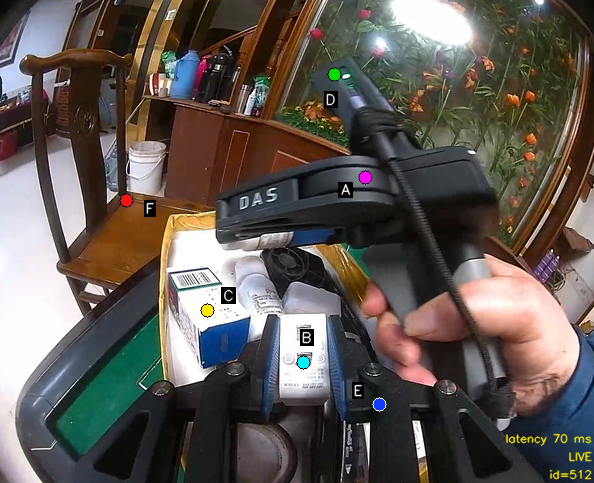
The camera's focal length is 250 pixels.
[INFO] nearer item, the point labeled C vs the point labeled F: the point labeled C
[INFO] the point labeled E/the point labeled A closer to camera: the point labeled E
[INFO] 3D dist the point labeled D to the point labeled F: 85.0 cm
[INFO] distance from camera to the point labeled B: 10.0 cm
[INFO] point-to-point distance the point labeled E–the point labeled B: 4.8 cm
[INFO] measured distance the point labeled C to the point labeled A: 11.2 cm
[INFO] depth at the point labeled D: 10.9 cm
